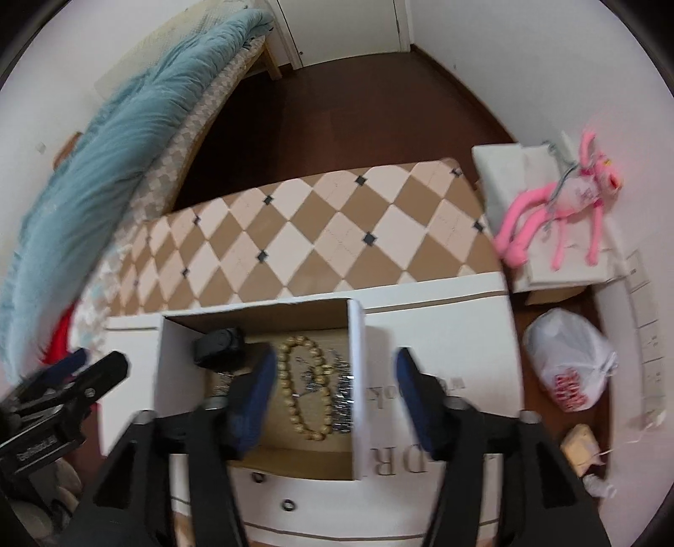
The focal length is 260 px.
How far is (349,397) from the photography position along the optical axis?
0.206m

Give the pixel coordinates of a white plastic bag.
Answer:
(569, 366)

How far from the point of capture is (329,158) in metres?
0.963

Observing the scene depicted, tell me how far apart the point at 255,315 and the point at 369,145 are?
3.230 feet

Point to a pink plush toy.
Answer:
[560, 202]

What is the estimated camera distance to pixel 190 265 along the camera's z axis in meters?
0.307

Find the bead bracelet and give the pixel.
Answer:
(303,391)

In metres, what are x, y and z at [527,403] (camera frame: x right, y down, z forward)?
(0.511, 0.310, 0.495)

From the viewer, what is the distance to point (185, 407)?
0.668 ft

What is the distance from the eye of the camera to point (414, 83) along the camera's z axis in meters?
1.103

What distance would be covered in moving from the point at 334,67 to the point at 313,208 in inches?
72.11

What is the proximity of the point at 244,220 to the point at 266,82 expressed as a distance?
1940 millimetres

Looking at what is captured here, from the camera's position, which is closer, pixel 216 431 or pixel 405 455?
pixel 216 431

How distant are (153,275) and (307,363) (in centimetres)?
27.8

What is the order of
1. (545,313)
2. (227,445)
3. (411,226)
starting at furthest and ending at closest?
(545,313) > (411,226) > (227,445)

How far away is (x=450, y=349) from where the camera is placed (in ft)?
0.675

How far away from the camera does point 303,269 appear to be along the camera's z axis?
266mm

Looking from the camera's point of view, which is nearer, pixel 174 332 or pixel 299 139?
pixel 174 332

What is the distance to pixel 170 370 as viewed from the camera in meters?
0.195

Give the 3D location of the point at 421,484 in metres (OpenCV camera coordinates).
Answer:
(0.074, 0.170, 0.165)
